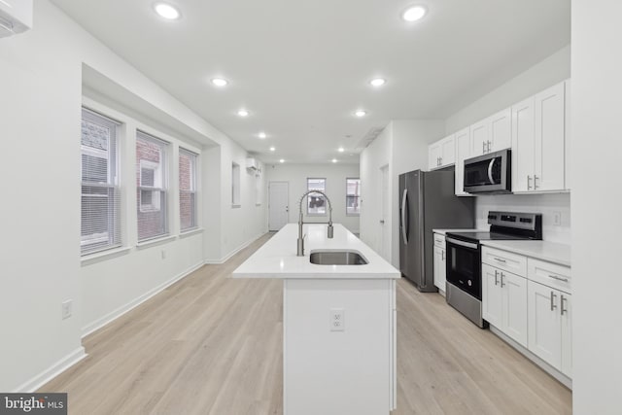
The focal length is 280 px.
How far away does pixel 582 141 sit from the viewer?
56.4 inches

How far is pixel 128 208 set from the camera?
10.6 ft

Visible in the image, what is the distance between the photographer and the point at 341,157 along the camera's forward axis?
894cm

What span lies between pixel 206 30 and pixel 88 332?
9.41 ft

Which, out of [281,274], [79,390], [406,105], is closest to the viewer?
[281,274]

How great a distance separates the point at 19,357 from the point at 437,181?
167 inches

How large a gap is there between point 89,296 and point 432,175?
4082mm

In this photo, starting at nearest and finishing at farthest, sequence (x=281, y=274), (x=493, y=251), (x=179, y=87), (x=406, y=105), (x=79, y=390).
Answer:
(x=281, y=274) < (x=79, y=390) < (x=493, y=251) < (x=179, y=87) < (x=406, y=105)

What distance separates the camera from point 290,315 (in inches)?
60.4

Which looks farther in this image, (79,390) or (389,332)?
(79,390)

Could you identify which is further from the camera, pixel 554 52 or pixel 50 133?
pixel 554 52

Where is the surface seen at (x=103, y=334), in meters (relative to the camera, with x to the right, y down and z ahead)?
(-1.92, 1.18, 2.61)

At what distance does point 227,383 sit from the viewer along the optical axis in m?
1.92

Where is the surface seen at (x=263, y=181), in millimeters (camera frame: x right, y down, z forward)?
(-1714, -954, 10266)

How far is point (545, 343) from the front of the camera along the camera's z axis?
78.4 inches

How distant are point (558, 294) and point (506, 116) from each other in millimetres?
1694

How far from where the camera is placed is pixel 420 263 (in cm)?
388

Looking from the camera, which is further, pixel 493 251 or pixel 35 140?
pixel 493 251

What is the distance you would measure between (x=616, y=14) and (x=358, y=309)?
1.82m

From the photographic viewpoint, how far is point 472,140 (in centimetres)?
325

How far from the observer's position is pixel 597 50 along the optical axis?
4.42 feet

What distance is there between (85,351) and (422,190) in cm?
392

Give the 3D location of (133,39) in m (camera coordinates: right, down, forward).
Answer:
(-1.48, -1.40, 2.35)
